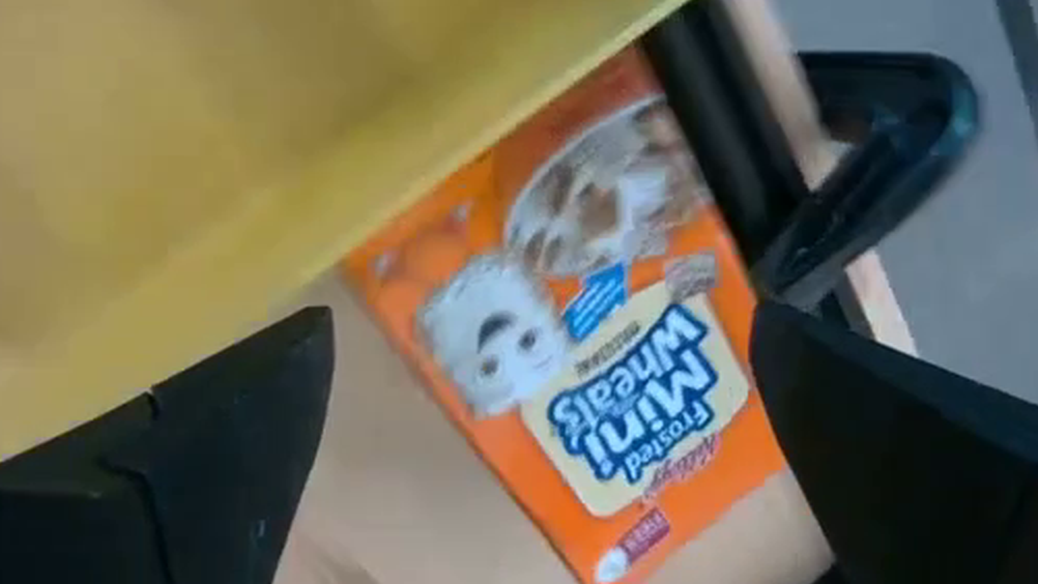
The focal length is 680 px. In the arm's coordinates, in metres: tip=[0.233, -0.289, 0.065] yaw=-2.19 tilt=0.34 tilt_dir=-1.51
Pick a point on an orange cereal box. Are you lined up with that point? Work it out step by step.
Orange cereal box: at (552, 282)
Going straight down, the gripper lands at: (509, 299)
Offset right in the picture ≈ 0.009 m
Offset up in the picture ≈ 0.003 m
Picture right, in the arm's axes = (cos(yaw), sin(yaw)) = (cos(-2.19), sin(-2.19)) = (-0.580, -0.814)
Picture up, in the arm's axes = (-sin(yaw), cos(yaw)) = (0.814, -0.580)
Move = offset right × picture right + offset up × picture up = 0.009 × (-0.580, -0.814) + 0.003 × (0.814, -0.580) = (-0.003, -0.009) m
Goal = tip + move = (0.233, -0.289) + (-0.003, -0.009) = (0.230, -0.298) m
Distance to move = √((-0.003)² + (-0.009)²) = 0.009 m
Lined up (within 0.02 m)? 0.009 < 0.02, so yes
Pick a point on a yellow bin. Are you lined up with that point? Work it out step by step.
Yellow bin: at (183, 54)
Going straight down, the gripper lands at: (509, 299)
Offset right in the picture ≈ -0.065 m
Offset up in the picture ≈ 0.050 m
Picture right, in the arm's axes = (cos(yaw), sin(yaw)) = (cos(-2.19), sin(-2.19)) = (-0.580, -0.814)
Picture up, in the arm's axes = (-sin(yaw), cos(yaw)) = (0.814, -0.580)
Move = offset right × picture right + offset up × picture up = -0.065 × (-0.580, -0.814) + 0.050 × (0.814, -0.580) = (0.078, 0.024) m
Goal = tip + move = (0.233, -0.289) + (0.078, 0.024) = (0.311, -0.265) m
Distance to move = √(0.078² + 0.024²) = 0.082 m
Lined up (within 0.02 m)? 0.082 ≥ 0.02, so no
